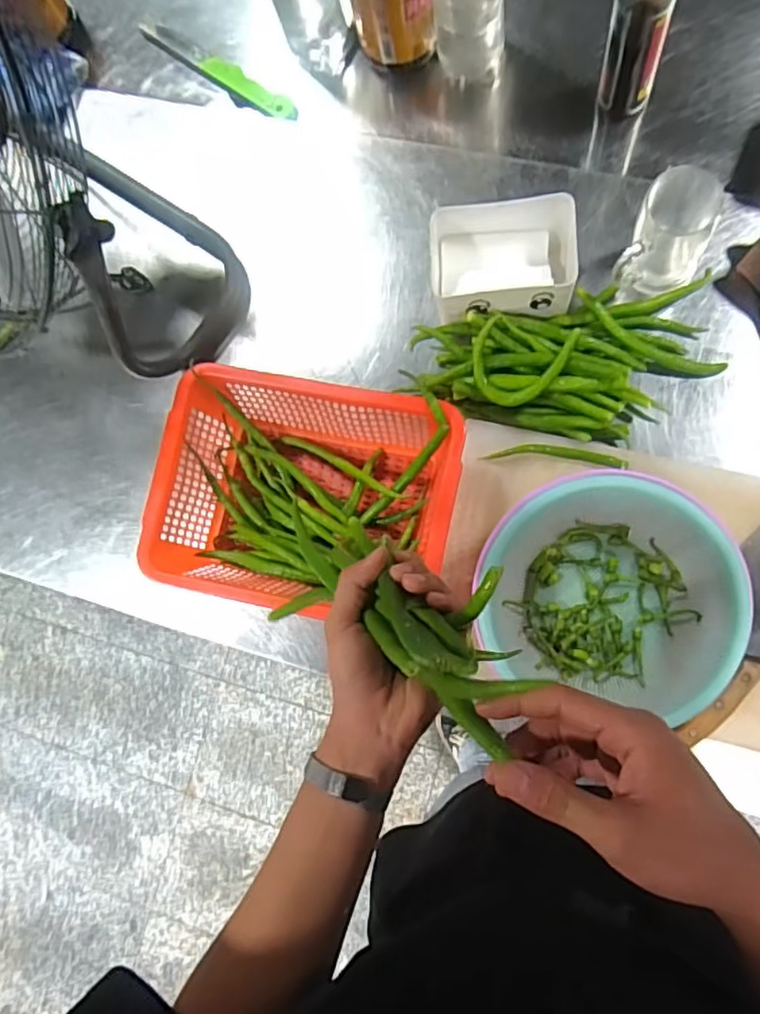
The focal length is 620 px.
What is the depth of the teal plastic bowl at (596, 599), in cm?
64.5
